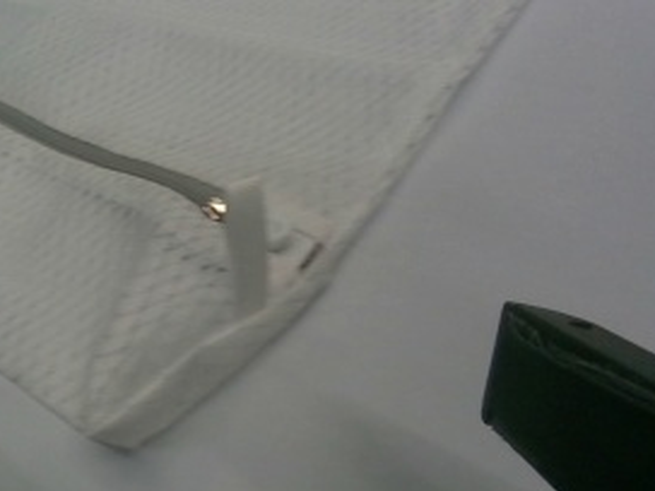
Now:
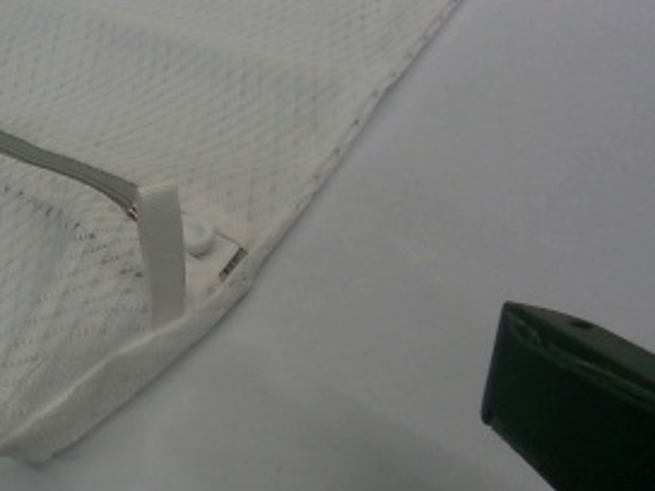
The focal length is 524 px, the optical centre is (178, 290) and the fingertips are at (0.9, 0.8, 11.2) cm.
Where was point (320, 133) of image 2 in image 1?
[392, 129]
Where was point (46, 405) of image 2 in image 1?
[139, 393]
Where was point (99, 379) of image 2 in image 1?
[186, 369]
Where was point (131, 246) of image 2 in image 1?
[211, 243]
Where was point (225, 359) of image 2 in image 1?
[305, 351]
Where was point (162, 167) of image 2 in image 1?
[236, 167]
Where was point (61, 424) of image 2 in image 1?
[151, 412]
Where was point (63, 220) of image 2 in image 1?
[143, 220]
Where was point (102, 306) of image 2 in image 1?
[186, 300]
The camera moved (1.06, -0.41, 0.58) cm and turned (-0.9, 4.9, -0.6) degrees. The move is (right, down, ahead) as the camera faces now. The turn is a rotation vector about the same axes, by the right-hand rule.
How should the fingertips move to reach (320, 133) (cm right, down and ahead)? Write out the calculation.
Same point in image 1: (392, 129)
Lens distortion: small
With the camera's turn undone = (392, 129) rotated by (0.9, -4.9, 0.6) degrees = (344, 127)
Shift in x = 344 - 320 = 24 px
Pixels from centre = 344 - 178 = 166 px
Depth = (focal length * move right - pixels from centre * move ahead) / shift = (524 * 1.06 - 166 * 0.58) / 24 = (555.44 - 96.28) / 24 = 459.16 / 24 = 19.1 cm
Right of the camera = (x - centre x) * depth / focal length = (320 - 178) * 19.1 / 524 = 5.2 cm
Down from the camera = (y - centre y) * depth / focal length = (133 - 290) * 19.1 / 524 = -5.7 cm
From the fingertips = (right, down, depth) - fingertips = (5.2, -5.7, 19.1) - (0.9, 0.8, 11.2) = (4.3, -6.5, 7.9) cm
Between the fingers? no
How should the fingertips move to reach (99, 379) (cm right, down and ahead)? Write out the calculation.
Same point in image 1: (186, 369)
Lens distortion: small
With the camera's turn undone = (186, 369) rotated by (0.9, -4.9, 0.6) degrees = (140, 361)
Shift in x = 140 - 99 = 41 px
Pixels from centre = 140 - 178 = -38 px
Depth = (focal length * move right - pixels from centre * move ahead) / shift = (524 * 1.06 - (-38) * 0.58) / 41 = (555.44 - (-22.04)) / 41 = 577.48 / 41 = 14.1 cm
Right of the camera = (x - centre x) * depth / focal length = (99 - 178) * 14.1 / 524 = -2.1 cm
Down from the camera = (y - centre y) * depth / focal length = (379 - 290) * 14.1 / 524 = 2.4 cm
From the fingertips = (right, down, depth) - fingertips = (-2.1, 2.4, 14.1) - (0.9, 0.8, 11.2) = (-3.0, 1.6, 2.9) cm
Between the fingers? no
